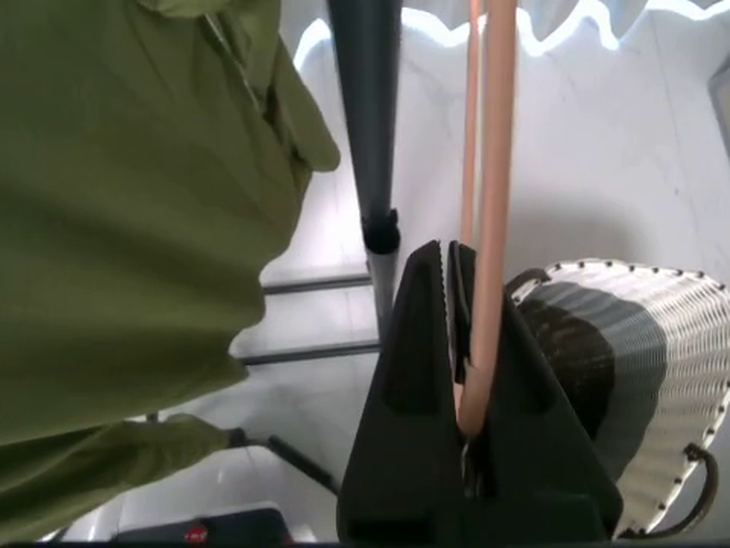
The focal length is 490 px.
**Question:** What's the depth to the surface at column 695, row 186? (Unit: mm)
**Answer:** 1134 millimeters

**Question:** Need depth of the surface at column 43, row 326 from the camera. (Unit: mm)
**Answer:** 289 millimeters

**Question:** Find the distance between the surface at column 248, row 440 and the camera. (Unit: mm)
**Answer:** 1068 millimeters

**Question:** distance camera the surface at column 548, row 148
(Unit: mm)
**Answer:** 1166 millimeters

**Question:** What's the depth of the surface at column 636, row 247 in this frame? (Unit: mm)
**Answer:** 1118 millimeters

